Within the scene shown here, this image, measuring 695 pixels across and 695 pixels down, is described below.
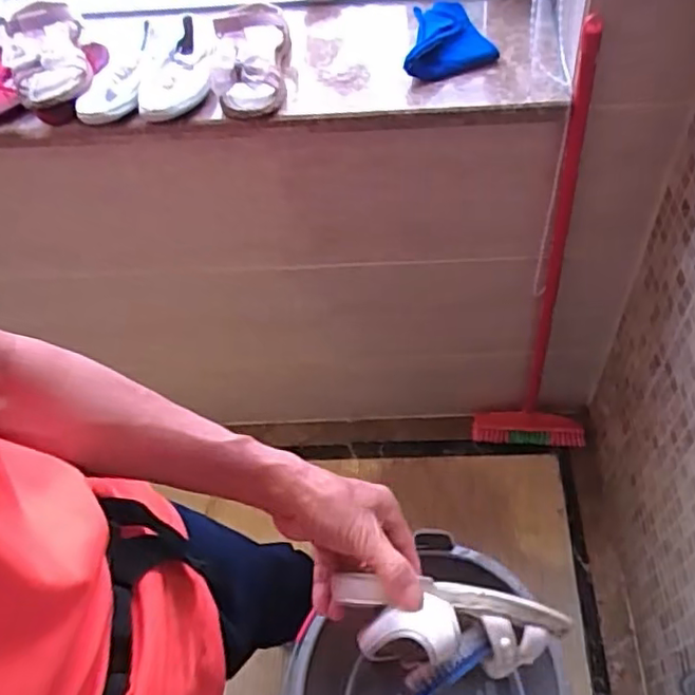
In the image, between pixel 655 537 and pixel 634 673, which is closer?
pixel 655 537

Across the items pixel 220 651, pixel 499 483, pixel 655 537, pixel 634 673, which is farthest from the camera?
pixel 499 483

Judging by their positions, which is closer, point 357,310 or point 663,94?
point 663,94

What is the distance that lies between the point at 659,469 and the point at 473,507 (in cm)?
49.9

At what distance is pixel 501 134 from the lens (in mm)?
752

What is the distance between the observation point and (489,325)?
1154 millimetres

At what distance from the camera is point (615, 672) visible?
113.8cm

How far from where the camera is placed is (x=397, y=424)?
4.988ft

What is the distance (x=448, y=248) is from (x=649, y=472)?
490mm

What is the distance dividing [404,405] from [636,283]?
632mm

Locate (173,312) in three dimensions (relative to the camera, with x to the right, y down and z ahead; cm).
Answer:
(-32.6, -7.3, 123.6)

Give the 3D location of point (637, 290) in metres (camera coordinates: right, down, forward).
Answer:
(0.472, -0.092, 0.974)

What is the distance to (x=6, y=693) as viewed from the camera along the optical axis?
0.31 meters

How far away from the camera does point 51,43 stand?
0.73 m

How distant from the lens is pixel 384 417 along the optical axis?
4.911 feet

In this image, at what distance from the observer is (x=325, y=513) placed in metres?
0.50

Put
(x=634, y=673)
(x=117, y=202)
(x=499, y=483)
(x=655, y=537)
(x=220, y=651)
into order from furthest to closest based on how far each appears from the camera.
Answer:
(x=499, y=483) > (x=634, y=673) > (x=655, y=537) > (x=117, y=202) > (x=220, y=651)

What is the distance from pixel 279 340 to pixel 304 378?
0.15m

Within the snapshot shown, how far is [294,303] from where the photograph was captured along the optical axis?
3.756 ft

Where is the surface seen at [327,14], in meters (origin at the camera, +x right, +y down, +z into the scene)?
(-0.029, -0.478, 0.857)

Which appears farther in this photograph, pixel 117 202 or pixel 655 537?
pixel 655 537

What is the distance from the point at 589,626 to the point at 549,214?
78.2cm

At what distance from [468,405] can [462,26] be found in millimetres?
860
